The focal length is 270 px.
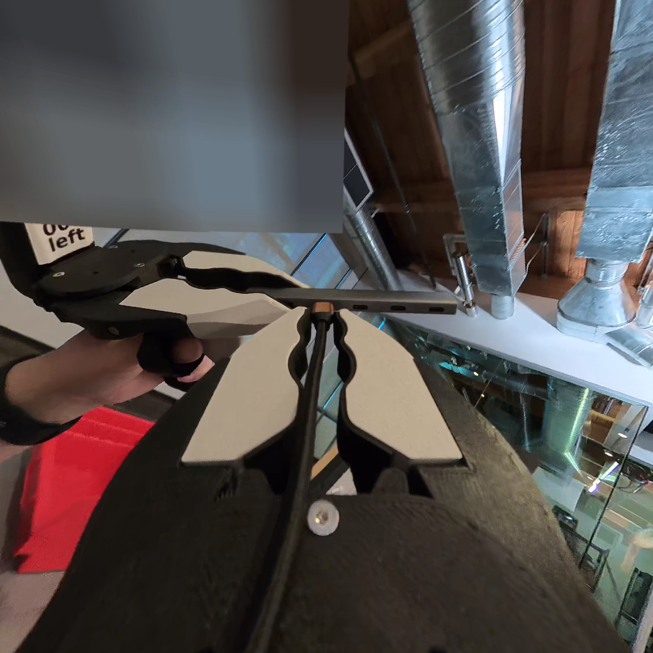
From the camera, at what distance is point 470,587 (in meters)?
0.042

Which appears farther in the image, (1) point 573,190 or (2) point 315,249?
(2) point 315,249

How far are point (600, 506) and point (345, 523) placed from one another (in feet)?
20.720

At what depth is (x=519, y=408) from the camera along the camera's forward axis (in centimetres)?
485.5

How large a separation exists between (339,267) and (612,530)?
5.292 metres

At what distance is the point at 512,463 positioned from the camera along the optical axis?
63mm

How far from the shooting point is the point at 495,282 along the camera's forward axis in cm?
247.9

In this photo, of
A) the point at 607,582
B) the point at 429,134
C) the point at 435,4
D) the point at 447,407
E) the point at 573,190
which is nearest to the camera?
the point at 447,407

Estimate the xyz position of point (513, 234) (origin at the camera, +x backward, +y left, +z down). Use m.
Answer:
(-2.088, -1.427, -0.698)

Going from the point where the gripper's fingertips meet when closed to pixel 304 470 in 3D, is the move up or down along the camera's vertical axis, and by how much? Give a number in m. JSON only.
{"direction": "down", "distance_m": 0.039}

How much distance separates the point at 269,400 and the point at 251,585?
41 mm

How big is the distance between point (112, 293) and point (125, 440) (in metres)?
0.491

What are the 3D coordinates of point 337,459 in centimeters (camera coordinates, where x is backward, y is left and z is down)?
(-59.4, -2.4, 29.0)

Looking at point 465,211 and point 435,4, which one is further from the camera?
point 465,211

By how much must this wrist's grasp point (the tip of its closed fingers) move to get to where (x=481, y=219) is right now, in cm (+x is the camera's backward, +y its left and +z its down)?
(-187.3, -114.3, -77.9)

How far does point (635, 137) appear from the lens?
1.258 m

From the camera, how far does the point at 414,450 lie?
6.6cm

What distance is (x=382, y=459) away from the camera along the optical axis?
6.7cm

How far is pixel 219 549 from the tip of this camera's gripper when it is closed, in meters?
0.110

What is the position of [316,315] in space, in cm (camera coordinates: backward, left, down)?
(-13.3, 0.5, -0.5)

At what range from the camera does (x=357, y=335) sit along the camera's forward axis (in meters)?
0.107

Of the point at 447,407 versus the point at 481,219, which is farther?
the point at 481,219

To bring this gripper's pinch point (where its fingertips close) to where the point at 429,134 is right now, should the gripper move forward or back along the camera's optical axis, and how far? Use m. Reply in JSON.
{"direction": "forward", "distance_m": 2.331}

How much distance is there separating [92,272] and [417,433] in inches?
7.57

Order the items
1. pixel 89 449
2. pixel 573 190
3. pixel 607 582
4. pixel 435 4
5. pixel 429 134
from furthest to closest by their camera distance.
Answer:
pixel 607 582 → pixel 429 134 → pixel 573 190 → pixel 435 4 → pixel 89 449

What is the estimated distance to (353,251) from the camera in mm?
4011

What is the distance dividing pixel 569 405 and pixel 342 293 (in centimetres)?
471.7
